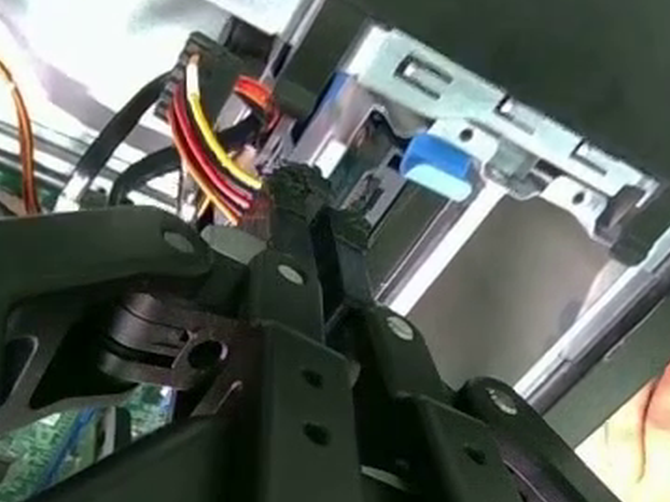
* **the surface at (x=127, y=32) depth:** 30.1 centimetres
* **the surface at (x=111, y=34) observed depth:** 30.0 centimetres
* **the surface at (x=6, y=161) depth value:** 31.5 centimetres
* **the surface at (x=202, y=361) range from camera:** 11.3 centimetres
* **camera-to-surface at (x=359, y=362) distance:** 12.2 centimetres
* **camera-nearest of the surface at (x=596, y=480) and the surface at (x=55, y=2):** the surface at (x=596, y=480)
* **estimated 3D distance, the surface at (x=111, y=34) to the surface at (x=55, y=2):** 2.5 centimetres
